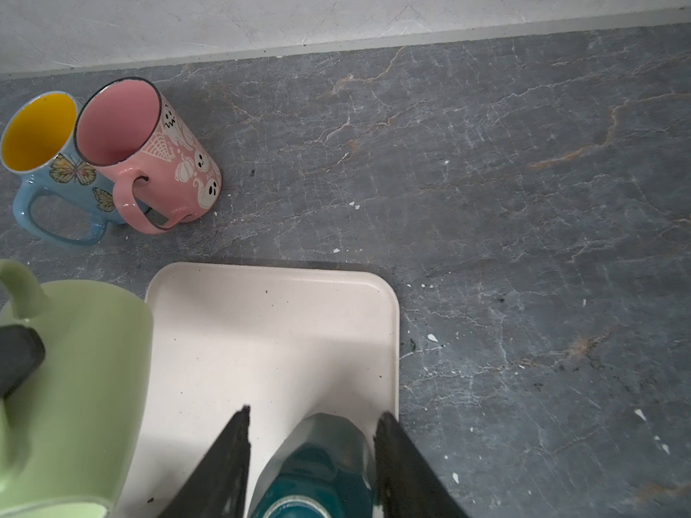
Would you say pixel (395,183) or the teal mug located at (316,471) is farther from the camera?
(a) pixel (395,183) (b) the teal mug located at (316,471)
a
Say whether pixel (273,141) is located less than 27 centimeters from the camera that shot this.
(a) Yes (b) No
b
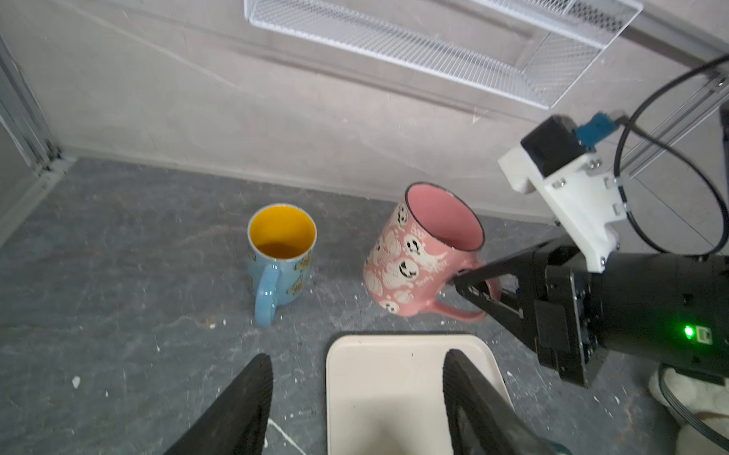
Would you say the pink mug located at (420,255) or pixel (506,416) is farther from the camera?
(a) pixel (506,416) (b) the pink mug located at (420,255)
b
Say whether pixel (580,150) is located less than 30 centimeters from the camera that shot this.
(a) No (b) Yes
b
